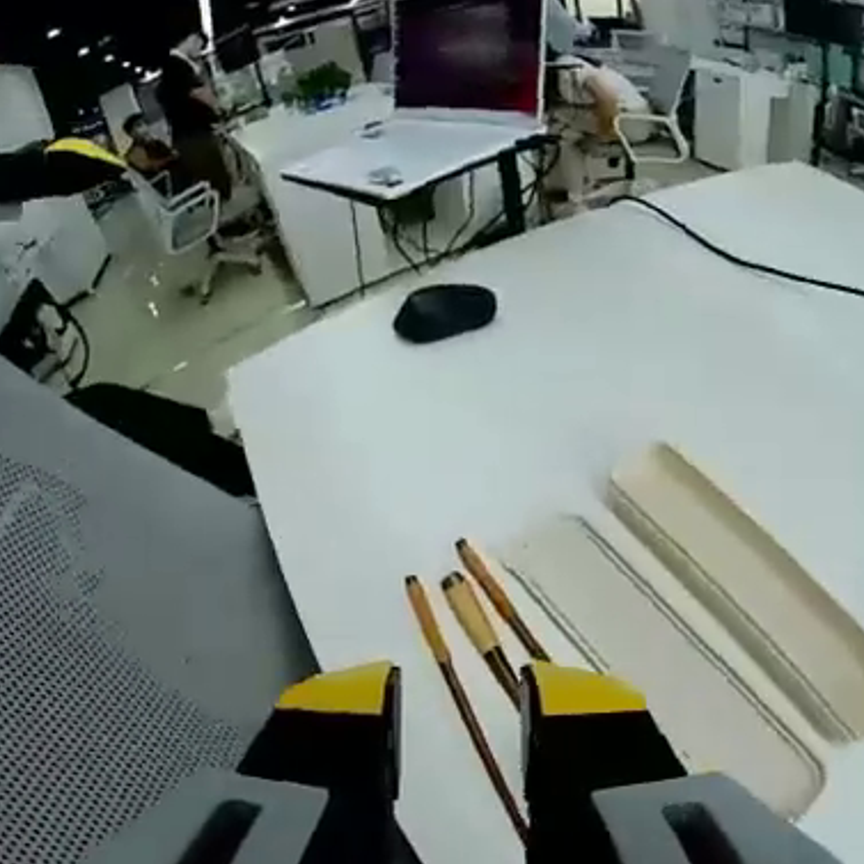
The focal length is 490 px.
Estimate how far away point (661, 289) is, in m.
0.449
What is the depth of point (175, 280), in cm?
283.0
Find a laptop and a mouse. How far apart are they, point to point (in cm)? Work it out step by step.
Laptop: at (468, 35), depth ≈ 50.9 cm
Mouse: at (434, 315), depth ≈ 44.1 cm
Offset in the image plane ≈ 47.5 cm
Depth offset = 50.9 - 44.1 = 6.8 cm
Distance = √(offset in the image plane² + depth offset²) = √(47.5² + 6.8²) = 48.0 cm
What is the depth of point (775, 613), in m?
0.218
